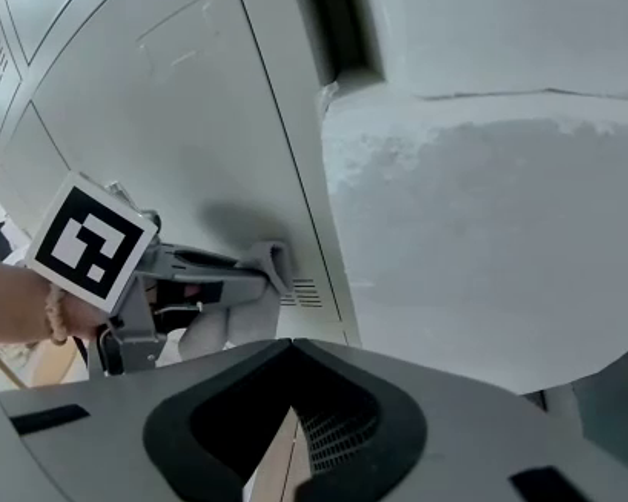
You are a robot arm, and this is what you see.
How far back from the lens is the small louvre vent near (306, 290) (inches)?
11.4

Estimate the true distance between the spot at (393, 375) and the door near (165, 89). Give it in inches.
8.8

Pick the nearer of the spot at (240, 281) and the spot at (389, 286).
spot at (389, 286)

